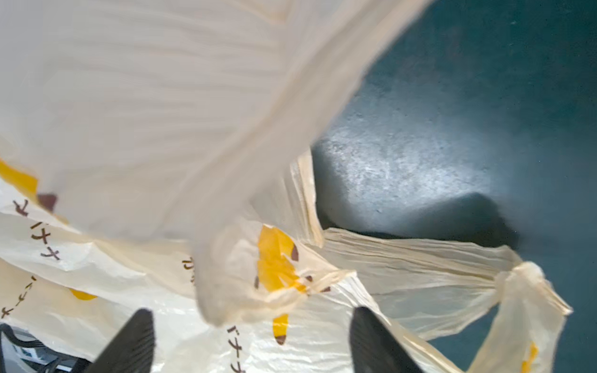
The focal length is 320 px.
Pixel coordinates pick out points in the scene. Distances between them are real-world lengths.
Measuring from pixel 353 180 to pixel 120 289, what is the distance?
0.522ft

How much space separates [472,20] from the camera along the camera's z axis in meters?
0.169

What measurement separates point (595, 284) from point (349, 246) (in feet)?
0.514

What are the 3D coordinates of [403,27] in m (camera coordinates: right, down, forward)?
(0.054, -0.078, 0.169)

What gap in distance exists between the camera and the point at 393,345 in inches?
3.38

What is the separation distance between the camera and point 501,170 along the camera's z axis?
0.209 meters

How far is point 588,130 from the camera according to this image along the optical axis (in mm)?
195

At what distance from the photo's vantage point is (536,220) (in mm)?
225

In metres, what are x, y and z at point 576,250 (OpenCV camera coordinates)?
(0.172, 0.036, 0.234)

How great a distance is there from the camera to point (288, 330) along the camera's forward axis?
0.189 metres

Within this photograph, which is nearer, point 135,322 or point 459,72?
point 135,322

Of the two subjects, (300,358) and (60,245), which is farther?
(300,358)

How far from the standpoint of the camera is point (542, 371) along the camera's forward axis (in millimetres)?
195

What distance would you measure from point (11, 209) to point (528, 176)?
28.6 cm

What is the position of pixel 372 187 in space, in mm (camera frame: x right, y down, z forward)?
(47, -1, 222)

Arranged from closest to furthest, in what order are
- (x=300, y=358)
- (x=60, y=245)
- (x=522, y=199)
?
(x=60, y=245) < (x=300, y=358) < (x=522, y=199)

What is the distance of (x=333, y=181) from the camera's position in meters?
0.222

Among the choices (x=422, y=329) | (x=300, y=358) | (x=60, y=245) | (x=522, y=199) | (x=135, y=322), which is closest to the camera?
(x=135, y=322)

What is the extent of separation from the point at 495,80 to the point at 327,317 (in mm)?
151

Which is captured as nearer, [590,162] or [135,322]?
[135,322]

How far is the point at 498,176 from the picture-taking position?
8.32 inches

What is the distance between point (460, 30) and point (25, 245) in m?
0.262

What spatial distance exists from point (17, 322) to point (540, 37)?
368mm
